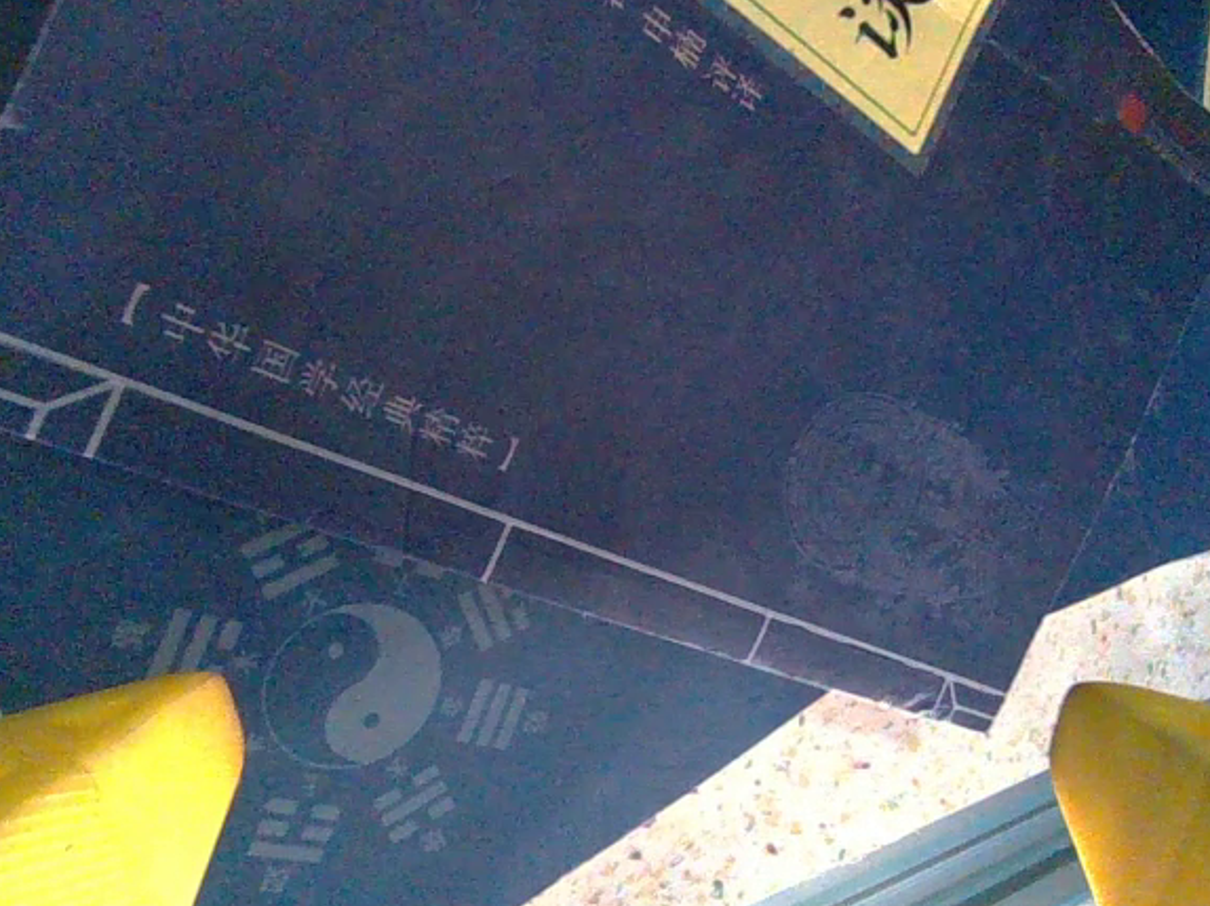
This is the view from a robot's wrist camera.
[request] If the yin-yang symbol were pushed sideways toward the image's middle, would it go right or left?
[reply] Right.
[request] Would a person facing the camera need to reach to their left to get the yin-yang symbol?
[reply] No.
